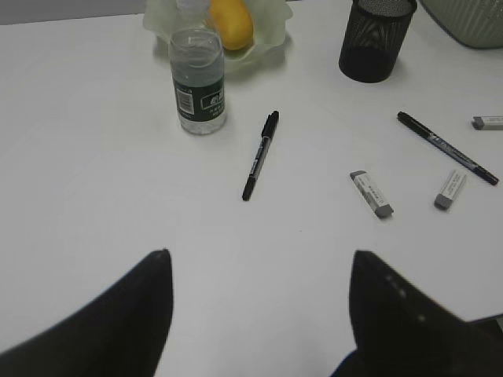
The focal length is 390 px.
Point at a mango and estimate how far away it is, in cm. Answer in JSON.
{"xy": [231, 19], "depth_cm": 56.4}
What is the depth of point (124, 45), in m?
0.590
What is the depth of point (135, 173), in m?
0.440
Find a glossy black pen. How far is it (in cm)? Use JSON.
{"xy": [269, 127], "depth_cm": 47.8}
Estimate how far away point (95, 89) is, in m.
0.526
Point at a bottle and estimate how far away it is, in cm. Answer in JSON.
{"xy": [196, 50], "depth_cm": 39.2}
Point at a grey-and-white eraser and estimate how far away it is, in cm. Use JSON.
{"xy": [454, 184], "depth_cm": 43.1}
